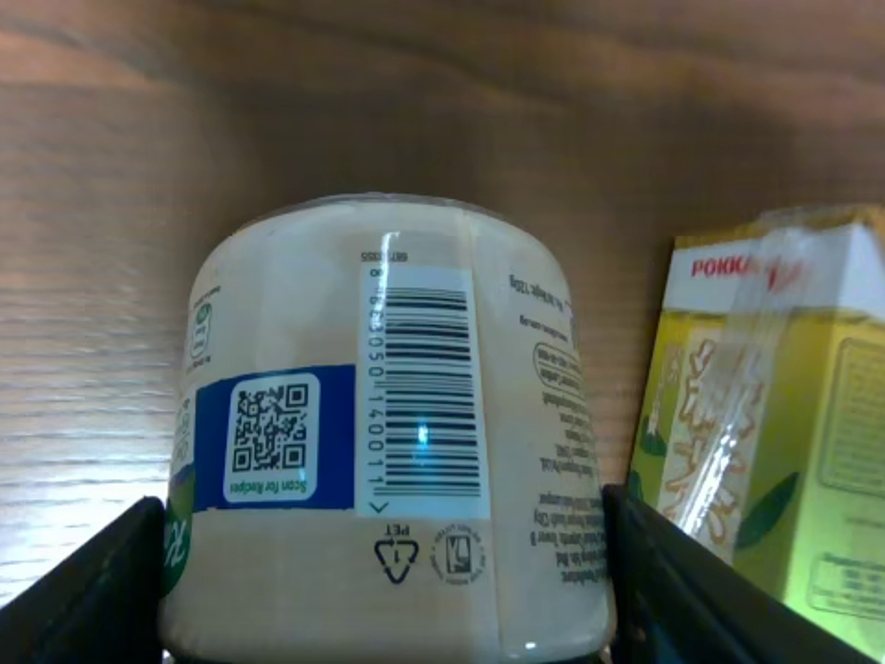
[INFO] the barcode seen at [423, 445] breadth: 1.4 cm
